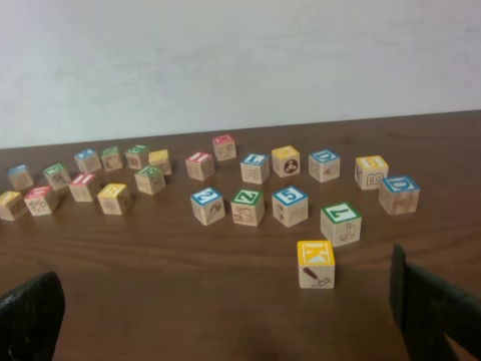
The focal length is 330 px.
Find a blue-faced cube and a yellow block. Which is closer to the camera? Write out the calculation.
Blue-faced cube: at (398, 189), depth ≈ 35.0 cm
Yellow block: at (316, 255), depth ≈ 28.7 cm
Compare the depths: 28.7 < 35.0
Closer: yellow block
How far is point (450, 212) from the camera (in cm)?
35.1
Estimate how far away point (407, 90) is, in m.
0.55
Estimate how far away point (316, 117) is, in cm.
59.7
